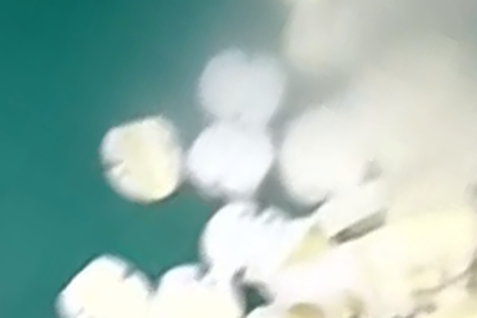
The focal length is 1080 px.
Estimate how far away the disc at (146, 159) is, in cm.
35.4
